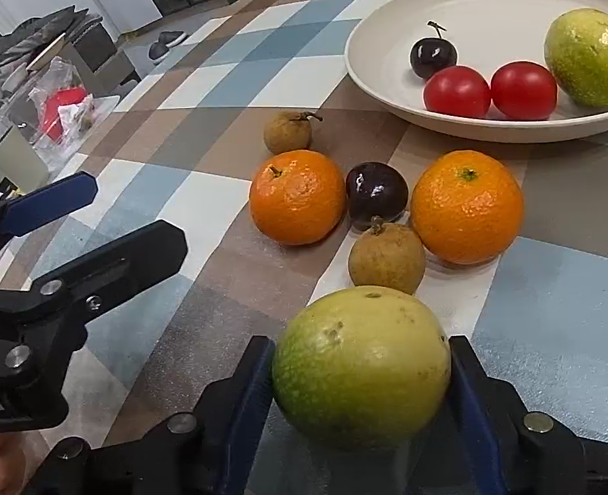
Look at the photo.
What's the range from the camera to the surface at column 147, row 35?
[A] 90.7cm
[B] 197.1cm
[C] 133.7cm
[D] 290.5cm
[D]
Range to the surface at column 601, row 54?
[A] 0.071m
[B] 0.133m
[B]
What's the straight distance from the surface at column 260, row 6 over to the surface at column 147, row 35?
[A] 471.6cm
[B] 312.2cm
[B]
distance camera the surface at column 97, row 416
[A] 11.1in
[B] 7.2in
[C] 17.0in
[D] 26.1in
[B]
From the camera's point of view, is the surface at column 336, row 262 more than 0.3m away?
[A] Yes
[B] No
[B]
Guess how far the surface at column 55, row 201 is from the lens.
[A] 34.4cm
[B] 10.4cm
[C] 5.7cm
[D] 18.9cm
[D]
